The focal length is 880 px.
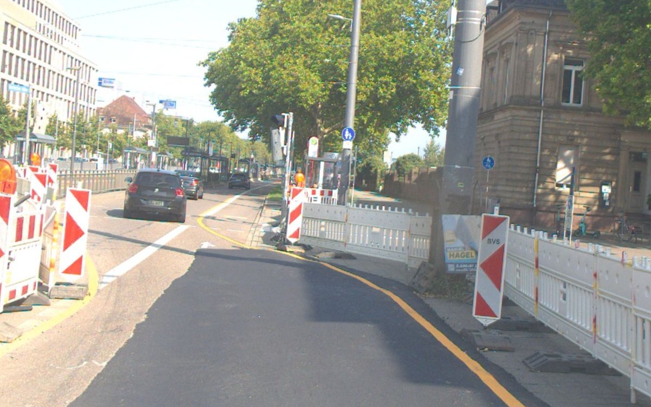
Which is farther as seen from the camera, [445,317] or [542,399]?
[445,317]

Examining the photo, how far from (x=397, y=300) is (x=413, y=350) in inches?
113

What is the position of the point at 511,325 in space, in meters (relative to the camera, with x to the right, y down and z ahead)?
(2.11, 1.31, 9.92)

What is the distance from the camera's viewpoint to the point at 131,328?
9288 mm

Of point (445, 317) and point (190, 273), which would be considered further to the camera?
point (190, 273)

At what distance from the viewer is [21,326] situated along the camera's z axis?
28.1ft

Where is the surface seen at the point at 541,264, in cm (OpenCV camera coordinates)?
(248, 67, 1003)

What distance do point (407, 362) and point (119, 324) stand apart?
11.3ft

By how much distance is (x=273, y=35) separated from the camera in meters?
59.5

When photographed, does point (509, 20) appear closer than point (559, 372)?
No

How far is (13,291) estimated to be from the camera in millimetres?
9414

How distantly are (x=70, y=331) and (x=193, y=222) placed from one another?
17.1 meters

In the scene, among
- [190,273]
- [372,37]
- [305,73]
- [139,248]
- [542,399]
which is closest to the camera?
[542,399]

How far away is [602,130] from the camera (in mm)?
41211

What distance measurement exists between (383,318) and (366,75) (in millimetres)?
52249

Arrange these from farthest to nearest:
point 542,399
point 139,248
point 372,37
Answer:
point 372,37 → point 139,248 → point 542,399

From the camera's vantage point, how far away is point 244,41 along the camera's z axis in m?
55.7

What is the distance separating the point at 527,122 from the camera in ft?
135

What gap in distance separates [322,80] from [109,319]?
152 ft

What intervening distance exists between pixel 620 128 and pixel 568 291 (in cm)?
3425

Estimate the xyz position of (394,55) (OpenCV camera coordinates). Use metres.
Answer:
(4.42, -9.10, 56.47)

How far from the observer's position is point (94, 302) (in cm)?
1082

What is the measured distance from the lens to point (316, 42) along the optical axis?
54817 millimetres
